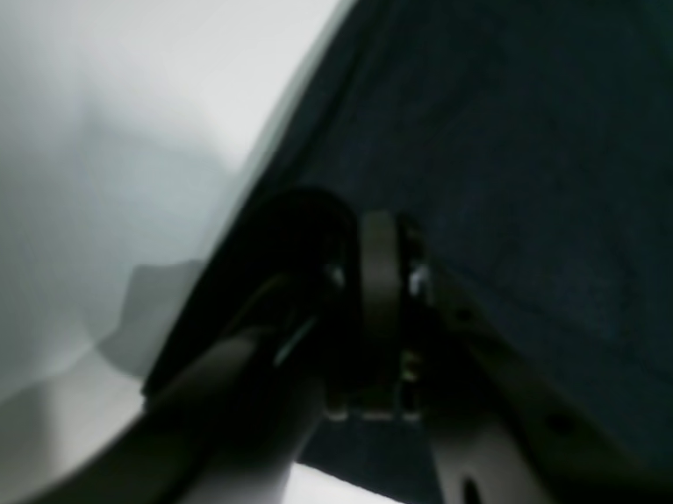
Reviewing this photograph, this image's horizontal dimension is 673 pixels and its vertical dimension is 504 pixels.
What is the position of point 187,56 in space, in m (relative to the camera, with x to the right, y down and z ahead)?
(-0.052, -0.069, 0.171)

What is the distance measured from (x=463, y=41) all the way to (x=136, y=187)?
144mm

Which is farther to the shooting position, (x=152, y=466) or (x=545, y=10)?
(x=545, y=10)

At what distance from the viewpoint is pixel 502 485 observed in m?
0.063

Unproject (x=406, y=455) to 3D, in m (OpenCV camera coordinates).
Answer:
(0.024, 0.068, 0.158)

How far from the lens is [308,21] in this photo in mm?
183

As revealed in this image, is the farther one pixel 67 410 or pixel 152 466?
pixel 67 410

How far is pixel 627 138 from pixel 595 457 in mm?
203

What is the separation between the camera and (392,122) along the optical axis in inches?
7.21

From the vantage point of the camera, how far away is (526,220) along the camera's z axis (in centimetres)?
19.1

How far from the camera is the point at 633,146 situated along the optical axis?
21.1cm

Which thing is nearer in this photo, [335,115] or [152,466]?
[152,466]

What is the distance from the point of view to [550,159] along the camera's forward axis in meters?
0.199

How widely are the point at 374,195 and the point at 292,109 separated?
43 millimetres

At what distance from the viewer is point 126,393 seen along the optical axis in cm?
14.5

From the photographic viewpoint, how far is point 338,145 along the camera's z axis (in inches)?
6.90

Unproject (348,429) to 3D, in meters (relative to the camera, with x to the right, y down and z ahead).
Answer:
(0.004, 0.058, 0.156)

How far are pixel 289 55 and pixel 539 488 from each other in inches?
6.54

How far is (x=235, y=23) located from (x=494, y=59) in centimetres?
10.9

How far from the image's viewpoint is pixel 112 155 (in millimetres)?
159

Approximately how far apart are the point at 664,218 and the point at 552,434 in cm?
19.8

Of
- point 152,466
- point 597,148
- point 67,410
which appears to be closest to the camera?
point 152,466

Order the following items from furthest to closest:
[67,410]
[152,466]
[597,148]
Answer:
[597,148] → [67,410] → [152,466]
